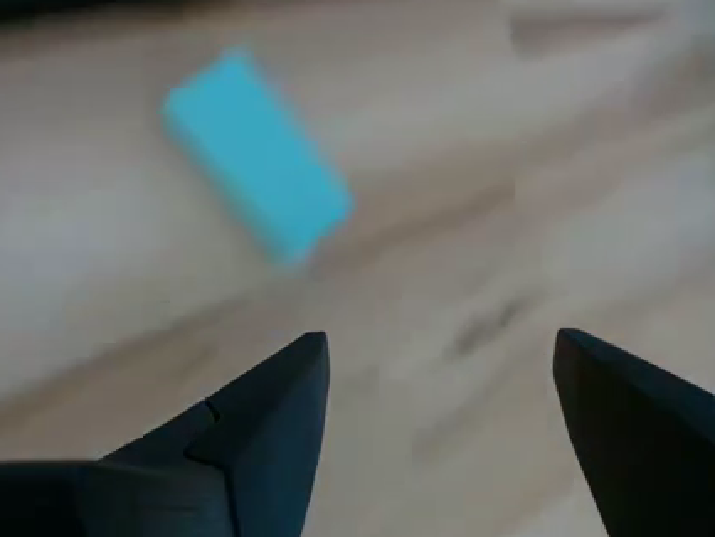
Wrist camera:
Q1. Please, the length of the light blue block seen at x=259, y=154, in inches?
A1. 2.4 inches.

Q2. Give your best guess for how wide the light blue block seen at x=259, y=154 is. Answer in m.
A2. 0.032 meters.

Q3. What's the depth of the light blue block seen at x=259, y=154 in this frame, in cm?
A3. 16.6 centimeters.

